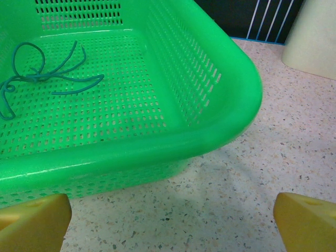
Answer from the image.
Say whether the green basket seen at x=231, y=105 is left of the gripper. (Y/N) N
